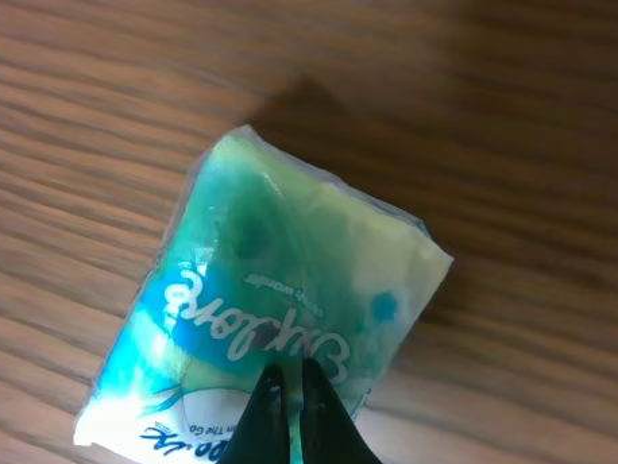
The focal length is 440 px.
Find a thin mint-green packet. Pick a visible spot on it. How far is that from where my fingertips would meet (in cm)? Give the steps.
Where the fingertips would meet: pixel (281, 401), depth ≈ 9.5 cm
Thin mint-green packet: pixel (296, 274), depth ≈ 8.4 cm
Ahead = object depth - fingertip depth = 8.4 - 9.5 = -1.1 cm
Right of the fingertips ≈ 0.3 cm
Down from the fingertips ≈ -2.8 cm
Distance = √(ahead² + right² + down²) = √((-1.1)² + 0.3² + (-2.8)²) = 3.0 cm
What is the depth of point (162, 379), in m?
0.087
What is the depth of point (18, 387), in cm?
12.7
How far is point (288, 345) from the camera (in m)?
0.087
